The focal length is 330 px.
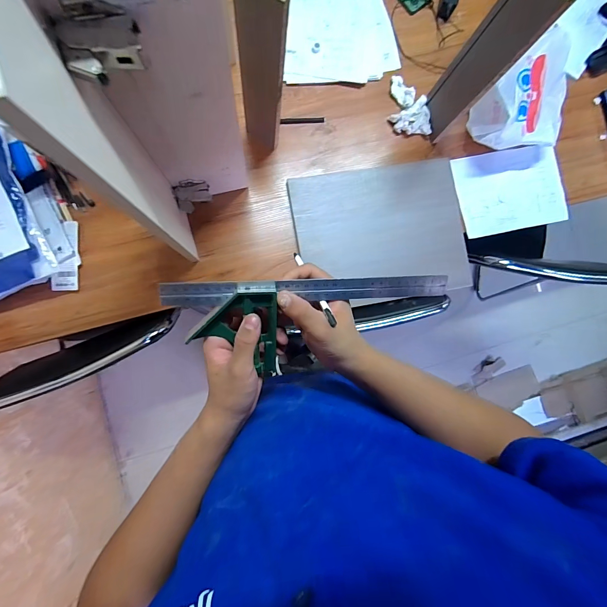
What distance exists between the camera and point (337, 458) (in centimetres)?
27.6

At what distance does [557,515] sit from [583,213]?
1.794 metres

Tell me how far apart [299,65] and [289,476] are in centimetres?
90.3

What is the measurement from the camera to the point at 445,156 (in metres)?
0.850

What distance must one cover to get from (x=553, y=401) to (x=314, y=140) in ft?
5.745

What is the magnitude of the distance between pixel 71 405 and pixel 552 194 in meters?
1.617

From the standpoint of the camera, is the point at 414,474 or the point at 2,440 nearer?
the point at 414,474

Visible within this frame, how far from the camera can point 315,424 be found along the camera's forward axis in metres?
0.326

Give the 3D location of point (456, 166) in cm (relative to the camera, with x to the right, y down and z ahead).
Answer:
(38.5, -34.5, 83.0)

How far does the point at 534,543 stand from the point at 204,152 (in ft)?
2.150

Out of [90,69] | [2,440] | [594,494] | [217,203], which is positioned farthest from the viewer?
[2,440]

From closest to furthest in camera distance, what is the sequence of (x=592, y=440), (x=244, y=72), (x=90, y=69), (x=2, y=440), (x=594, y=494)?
(x=594, y=494) < (x=90, y=69) < (x=244, y=72) < (x=2, y=440) < (x=592, y=440)

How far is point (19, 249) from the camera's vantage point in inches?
25.65

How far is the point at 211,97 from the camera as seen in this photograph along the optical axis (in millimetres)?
456

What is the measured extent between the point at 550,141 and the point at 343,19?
588mm

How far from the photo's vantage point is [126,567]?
33.2 cm

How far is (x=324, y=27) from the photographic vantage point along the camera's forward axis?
0.807 m

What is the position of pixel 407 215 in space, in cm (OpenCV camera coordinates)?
(25.6, -21.7, 81.5)

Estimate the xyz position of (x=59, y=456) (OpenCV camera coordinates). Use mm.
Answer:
(-770, 484, 1041)

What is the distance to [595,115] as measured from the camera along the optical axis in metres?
0.863

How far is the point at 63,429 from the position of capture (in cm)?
108.2

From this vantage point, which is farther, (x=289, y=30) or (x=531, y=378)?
(x=531, y=378)

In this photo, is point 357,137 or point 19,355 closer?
point 357,137
